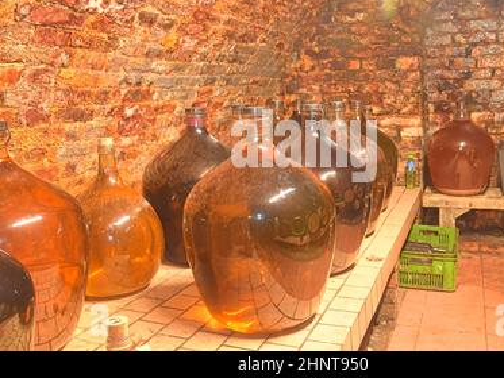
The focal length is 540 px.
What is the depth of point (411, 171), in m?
3.506
